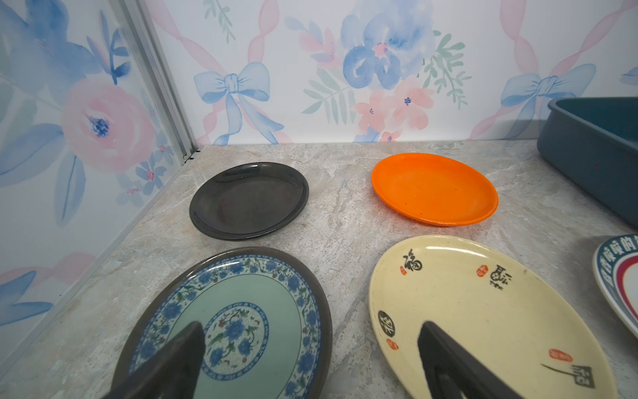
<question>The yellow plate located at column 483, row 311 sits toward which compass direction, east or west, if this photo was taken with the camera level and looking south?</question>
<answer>west</answer>
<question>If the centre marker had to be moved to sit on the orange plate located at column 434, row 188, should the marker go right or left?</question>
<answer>right</answer>
